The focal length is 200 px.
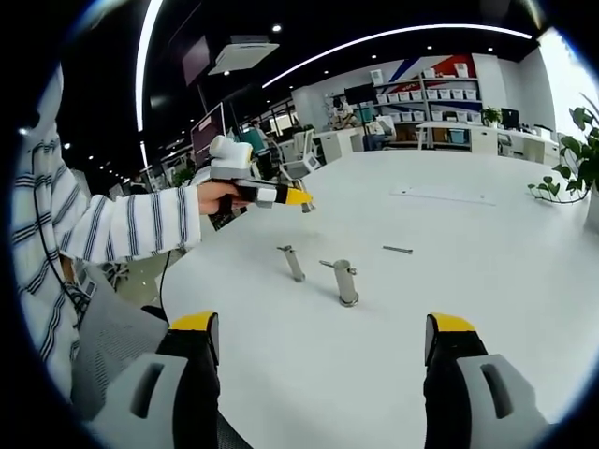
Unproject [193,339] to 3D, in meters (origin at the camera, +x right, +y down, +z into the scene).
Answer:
(-0.079, 0.073, 0.099)

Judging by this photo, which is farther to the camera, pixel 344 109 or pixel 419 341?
pixel 344 109

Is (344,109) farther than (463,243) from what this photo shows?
Yes

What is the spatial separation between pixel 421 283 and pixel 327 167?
805 mm

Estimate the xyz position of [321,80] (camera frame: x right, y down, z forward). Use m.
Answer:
(0.290, -4.705, 5.005)

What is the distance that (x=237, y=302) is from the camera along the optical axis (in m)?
0.299

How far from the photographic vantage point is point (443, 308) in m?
0.191

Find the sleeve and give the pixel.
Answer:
[122, 230]

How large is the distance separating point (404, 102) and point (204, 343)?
5.659 metres

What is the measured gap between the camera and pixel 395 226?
1.209ft

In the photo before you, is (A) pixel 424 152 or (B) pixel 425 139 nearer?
(A) pixel 424 152

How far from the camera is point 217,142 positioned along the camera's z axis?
27.6cm

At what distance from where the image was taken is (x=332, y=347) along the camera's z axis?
19.7 centimetres

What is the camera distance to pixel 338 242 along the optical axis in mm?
375

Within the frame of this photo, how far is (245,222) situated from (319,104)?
6146mm

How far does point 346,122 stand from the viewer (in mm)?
4015

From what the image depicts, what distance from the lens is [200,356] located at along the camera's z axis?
8.6 centimetres

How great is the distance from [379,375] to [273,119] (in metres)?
6.345
